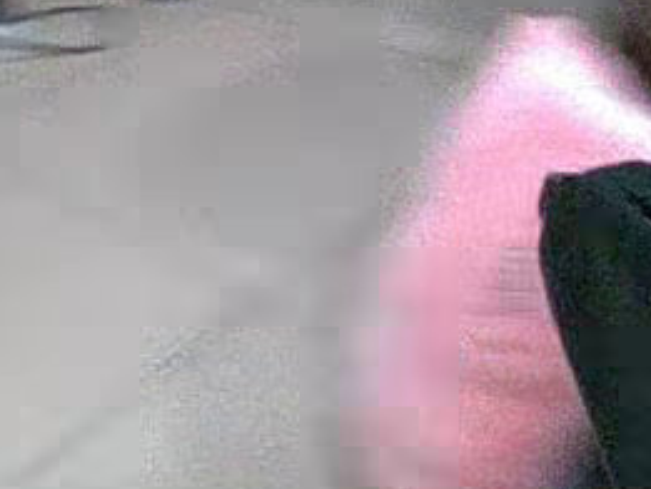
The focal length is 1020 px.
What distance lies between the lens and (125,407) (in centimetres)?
89.7

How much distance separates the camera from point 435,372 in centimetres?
69.4

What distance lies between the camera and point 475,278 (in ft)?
2.182

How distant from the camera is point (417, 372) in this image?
70.7 cm

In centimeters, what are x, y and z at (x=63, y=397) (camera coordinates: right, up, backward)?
(-23.3, -13.8, -90.6)

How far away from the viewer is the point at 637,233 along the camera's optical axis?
3.49 inches

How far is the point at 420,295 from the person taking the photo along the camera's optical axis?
71.2 centimetres

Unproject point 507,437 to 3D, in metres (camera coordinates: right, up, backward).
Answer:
(0.109, -0.116, -0.668)

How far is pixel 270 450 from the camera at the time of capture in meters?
0.868

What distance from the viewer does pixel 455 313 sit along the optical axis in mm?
678

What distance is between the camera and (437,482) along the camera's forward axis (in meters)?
0.704

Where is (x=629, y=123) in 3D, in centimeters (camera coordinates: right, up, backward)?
(17.5, 7.2, -62.4)
